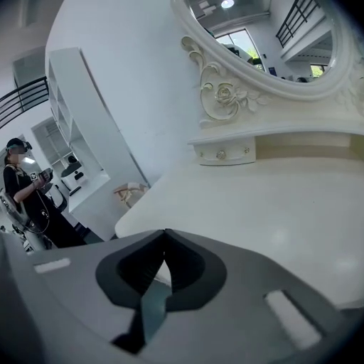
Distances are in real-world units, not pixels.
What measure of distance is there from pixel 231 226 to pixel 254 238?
39 mm

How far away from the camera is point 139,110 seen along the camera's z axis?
0.518 m

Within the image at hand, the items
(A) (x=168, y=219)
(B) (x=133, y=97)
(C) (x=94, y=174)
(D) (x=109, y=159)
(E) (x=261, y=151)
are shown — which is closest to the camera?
(A) (x=168, y=219)

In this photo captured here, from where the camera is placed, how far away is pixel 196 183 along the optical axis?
11.69 inches

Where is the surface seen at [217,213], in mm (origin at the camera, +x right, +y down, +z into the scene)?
(67, 59, 197)

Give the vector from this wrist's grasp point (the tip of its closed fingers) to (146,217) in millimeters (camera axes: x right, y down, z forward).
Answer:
(-64, 39, 142)

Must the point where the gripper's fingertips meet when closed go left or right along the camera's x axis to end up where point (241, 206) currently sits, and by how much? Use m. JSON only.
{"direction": "right", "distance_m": 0.134}

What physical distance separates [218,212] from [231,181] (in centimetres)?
9.3

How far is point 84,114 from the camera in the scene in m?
0.470

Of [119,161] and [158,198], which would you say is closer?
[158,198]

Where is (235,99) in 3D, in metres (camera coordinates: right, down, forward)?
(0.174, -0.254, 0.274)

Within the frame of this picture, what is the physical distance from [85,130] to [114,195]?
514 mm

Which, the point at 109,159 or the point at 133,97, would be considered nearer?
the point at 133,97

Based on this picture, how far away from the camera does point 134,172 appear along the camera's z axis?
0.844 metres

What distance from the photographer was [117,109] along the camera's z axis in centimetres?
57.4

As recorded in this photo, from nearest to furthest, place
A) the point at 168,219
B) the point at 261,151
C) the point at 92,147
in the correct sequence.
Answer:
the point at 168,219 → the point at 261,151 → the point at 92,147

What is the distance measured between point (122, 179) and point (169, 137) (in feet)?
1.666

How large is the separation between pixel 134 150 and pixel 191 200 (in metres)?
0.707

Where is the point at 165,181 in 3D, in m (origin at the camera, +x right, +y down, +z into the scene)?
(-0.057, -0.001, 0.363)

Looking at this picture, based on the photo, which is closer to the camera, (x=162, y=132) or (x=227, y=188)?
(x=227, y=188)

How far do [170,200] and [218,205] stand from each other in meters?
0.120

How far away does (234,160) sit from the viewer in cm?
29.3

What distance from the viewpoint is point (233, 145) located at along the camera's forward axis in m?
0.268

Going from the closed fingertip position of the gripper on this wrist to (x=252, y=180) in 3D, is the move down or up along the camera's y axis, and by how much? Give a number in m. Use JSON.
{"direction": "up", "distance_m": 0.052}

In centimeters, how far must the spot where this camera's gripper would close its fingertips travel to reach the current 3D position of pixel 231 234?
11.8

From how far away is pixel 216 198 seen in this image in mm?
228

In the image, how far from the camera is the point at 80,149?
922 mm
